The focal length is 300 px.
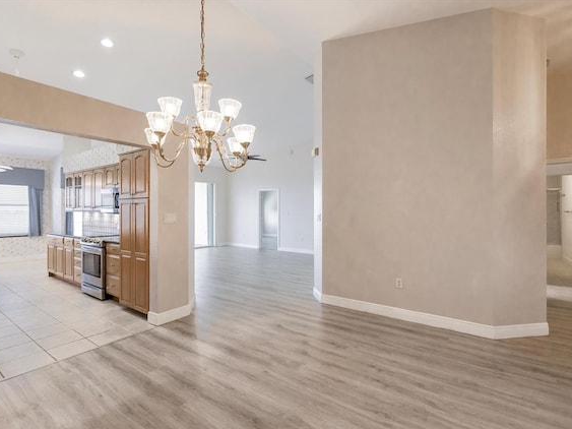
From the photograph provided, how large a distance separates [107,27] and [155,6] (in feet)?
2.81

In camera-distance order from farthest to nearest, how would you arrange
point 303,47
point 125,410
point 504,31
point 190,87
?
point 190,87, point 303,47, point 504,31, point 125,410

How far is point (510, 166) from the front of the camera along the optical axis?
3.40m

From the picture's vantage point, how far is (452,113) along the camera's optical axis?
11.7ft

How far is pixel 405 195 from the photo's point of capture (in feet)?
12.6

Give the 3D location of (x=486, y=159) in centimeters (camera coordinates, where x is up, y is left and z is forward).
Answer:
(62, -223, 340)

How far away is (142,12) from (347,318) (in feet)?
14.6

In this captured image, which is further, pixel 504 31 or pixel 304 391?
pixel 504 31

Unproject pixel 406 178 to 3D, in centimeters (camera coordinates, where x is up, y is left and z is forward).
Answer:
(45, -152, 382)

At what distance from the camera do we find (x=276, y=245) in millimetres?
10347

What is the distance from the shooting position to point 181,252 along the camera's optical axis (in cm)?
383

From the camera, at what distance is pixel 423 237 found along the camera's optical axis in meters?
3.73

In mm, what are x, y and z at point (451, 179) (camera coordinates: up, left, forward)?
(411, -1938, 3571)

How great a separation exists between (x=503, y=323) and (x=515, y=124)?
87.0 inches

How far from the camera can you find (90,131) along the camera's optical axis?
2925 millimetres

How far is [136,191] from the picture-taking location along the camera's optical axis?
3.79 m

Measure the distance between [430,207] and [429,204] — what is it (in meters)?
0.04

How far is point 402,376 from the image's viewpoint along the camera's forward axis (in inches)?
98.7

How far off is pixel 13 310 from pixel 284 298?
384cm

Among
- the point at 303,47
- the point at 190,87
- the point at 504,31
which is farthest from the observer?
the point at 190,87

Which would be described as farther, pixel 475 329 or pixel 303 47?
pixel 303 47

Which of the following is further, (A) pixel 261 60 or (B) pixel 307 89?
(B) pixel 307 89

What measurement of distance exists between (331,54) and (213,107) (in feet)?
9.88
